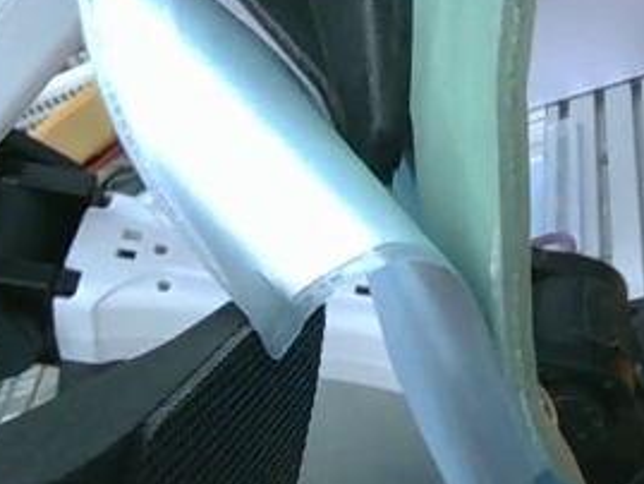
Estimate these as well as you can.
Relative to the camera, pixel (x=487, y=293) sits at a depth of 11.1 cm.
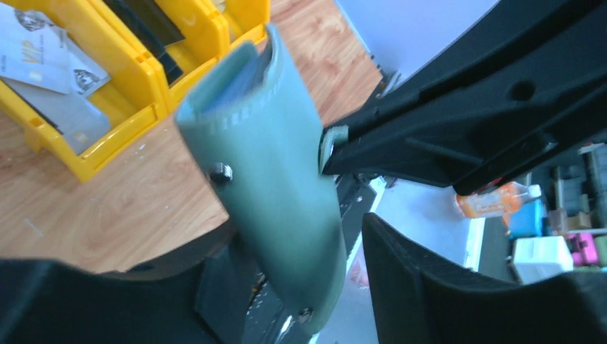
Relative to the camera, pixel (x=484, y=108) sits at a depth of 11.7 cm.
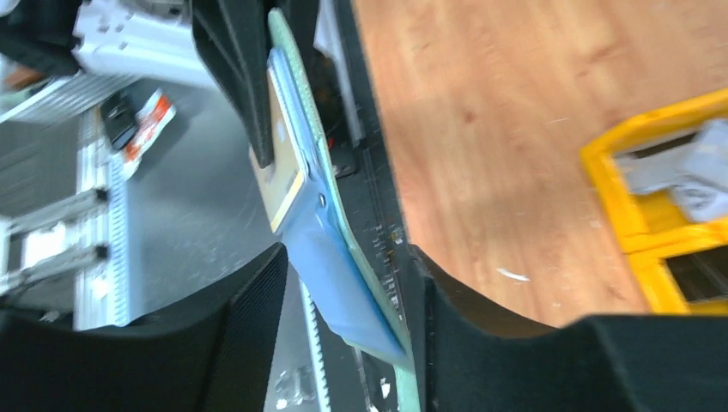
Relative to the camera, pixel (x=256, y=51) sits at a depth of 15.5 cm.
